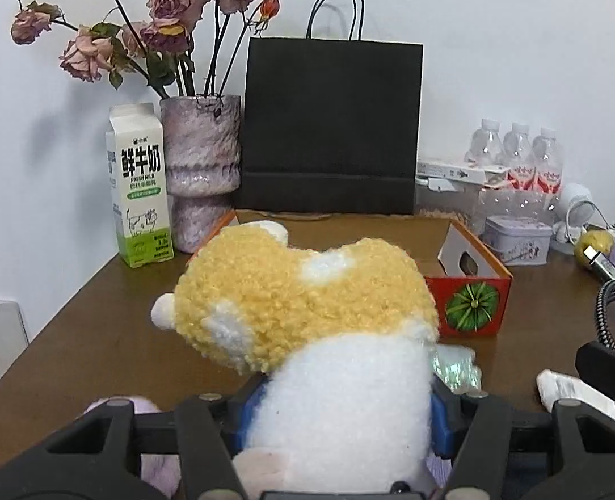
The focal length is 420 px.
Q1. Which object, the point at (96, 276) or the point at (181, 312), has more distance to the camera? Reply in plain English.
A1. Between the point at (96, 276) and the point at (181, 312), the object deeper in the scene is the point at (96, 276).

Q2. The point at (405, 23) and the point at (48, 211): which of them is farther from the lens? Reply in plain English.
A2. Between the point at (48, 211) and the point at (405, 23), the one that lies farther from the camera is the point at (48, 211).

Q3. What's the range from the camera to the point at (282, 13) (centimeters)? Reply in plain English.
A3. The point at (282, 13) has a depth from the camera of 62.9 centimeters.

